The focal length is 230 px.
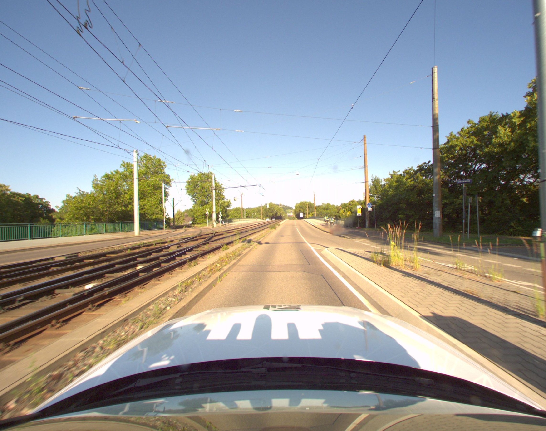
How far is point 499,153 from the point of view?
16.1 m

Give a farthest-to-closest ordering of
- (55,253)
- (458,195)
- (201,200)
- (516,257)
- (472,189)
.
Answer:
(201,200), (458,195), (472,189), (55,253), (516,257)

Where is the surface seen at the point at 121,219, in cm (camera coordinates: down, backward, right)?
(58, -3088, -1995)

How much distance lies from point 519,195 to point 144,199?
170 feet

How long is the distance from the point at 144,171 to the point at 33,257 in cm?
3608

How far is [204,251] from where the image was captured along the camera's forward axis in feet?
37.5

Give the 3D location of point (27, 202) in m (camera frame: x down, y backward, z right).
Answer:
(-3.24, -60.99, -63.02)

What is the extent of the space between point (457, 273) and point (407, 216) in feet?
69.2

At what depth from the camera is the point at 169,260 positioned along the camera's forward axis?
333 inches

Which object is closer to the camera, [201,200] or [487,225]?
[487,225]

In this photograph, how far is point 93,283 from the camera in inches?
228

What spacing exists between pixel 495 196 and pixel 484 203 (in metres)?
3.71

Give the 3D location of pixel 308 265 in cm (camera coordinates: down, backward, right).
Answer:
(164, -765, 118)

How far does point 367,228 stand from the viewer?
2807 cm

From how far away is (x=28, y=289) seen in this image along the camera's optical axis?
482cm

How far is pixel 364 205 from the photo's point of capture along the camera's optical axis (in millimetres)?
31861

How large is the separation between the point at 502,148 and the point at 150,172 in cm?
5254

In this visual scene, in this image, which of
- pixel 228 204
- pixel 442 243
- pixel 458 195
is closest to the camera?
pixel 442 243

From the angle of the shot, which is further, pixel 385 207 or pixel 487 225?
pixel 385 207

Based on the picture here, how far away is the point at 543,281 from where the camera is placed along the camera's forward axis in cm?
272

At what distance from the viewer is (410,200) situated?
2144 cm

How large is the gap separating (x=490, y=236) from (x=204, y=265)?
20.6 metres

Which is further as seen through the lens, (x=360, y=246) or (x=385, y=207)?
(x=385, y=207)
